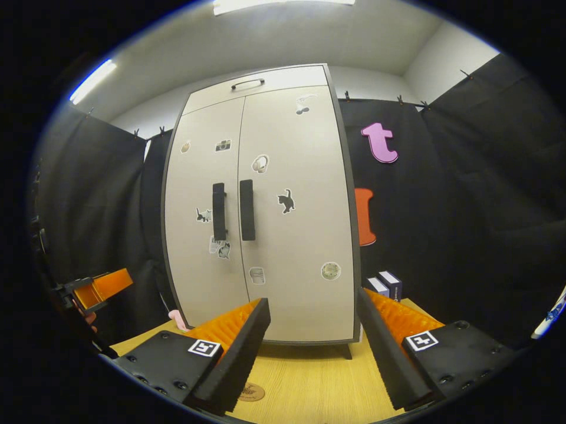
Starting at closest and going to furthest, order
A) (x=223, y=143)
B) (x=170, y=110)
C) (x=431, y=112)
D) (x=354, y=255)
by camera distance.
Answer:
(x=354, y=255) → (x=223, y=143) → (x=431, y=112) → (x=170, y=110)

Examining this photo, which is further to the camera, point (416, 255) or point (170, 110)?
point (170, 110)

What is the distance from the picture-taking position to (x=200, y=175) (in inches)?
17.28

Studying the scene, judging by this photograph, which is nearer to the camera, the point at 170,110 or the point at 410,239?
the point at 410,239

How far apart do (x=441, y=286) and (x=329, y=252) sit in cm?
87.5

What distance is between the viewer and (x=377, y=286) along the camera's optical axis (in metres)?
0.515

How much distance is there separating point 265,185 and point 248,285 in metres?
0.251

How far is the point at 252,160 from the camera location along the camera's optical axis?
409mm

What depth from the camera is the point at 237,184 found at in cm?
40.9

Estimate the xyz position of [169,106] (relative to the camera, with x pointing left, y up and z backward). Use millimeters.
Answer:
(1126, 1129, -1290)

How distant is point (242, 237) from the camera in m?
0.364

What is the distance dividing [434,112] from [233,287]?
133.9 cm

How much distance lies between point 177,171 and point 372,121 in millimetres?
969

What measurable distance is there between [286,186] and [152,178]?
1066mm

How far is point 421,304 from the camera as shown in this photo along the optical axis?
0.696 meters

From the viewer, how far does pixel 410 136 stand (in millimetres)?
783

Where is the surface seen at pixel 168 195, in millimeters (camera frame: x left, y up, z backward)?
(325, 53, -461)

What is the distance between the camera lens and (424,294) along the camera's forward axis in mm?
698

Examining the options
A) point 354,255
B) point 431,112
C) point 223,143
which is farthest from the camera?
point 431,112

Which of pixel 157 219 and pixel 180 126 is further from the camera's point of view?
pixel 157 219

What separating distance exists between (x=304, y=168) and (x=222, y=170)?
0.193 meters

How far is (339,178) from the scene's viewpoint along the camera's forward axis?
370 millimetres

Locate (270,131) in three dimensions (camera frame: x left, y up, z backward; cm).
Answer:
(3.5, 21.6, -41.1)
